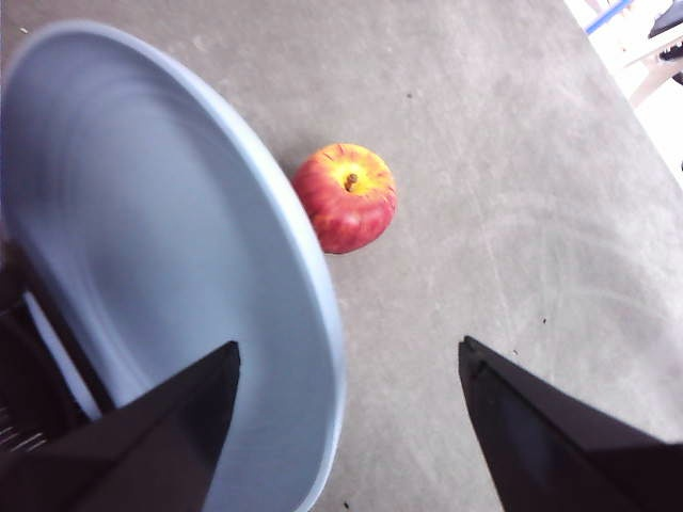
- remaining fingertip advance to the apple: 21 cm
